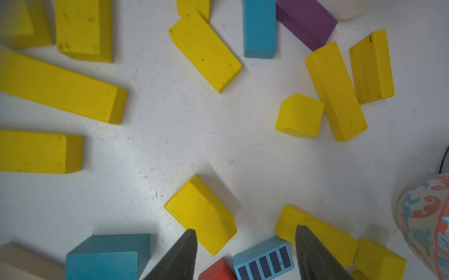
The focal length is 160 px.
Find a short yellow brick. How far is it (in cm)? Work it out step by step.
Pixel: (195, 207)
Endpoints: (179, 190), (228, 240)
Apparent size = √((228 − 179)² + (240 − 190)²) = 70 px
True size ≈ 6.3 cm
Depth = focal length × true size / apparent size = 160 × 6.3 / 70 = 14.4 cm
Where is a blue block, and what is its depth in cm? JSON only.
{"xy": [110, 257], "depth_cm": 12.6}
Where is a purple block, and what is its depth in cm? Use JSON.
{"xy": [303, 15], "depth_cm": 15.7}
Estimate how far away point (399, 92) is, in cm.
20.0
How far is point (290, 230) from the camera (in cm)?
16.7
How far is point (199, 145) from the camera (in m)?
0.16
